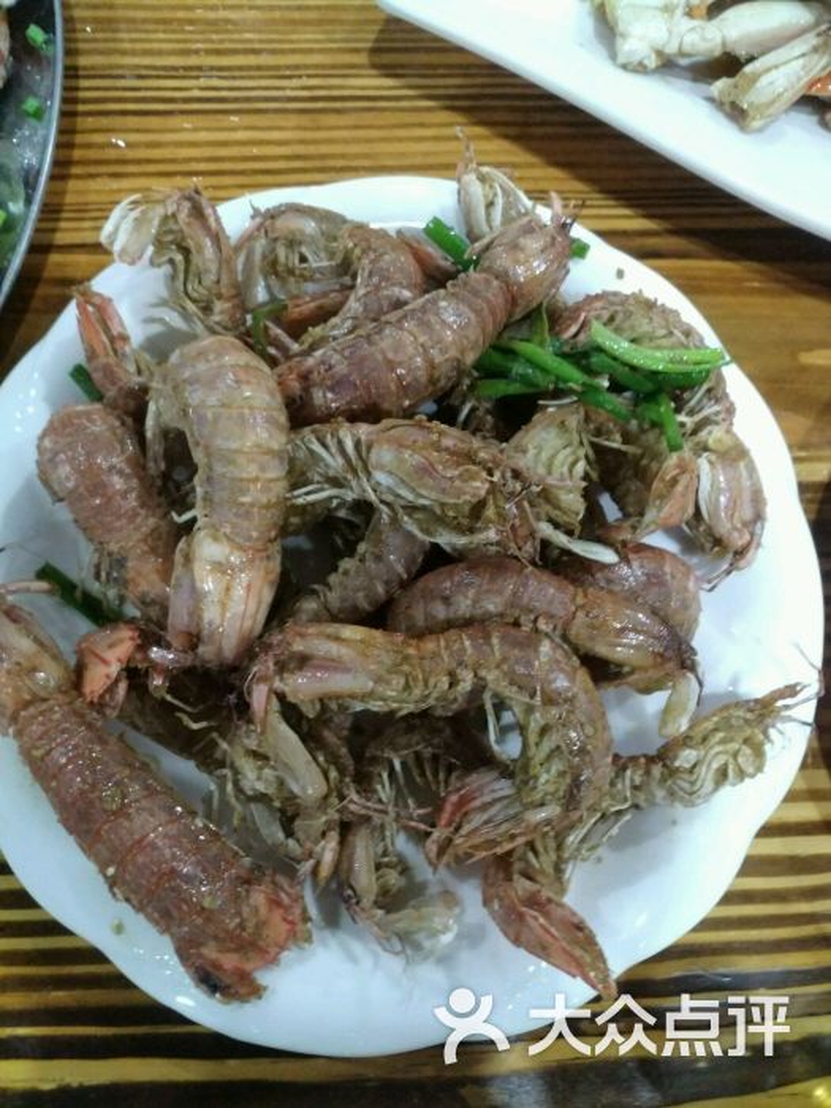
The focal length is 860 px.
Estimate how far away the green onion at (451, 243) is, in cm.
32.4
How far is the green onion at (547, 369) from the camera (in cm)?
29.8
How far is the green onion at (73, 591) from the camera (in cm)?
29.4
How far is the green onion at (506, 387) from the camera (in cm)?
30.1
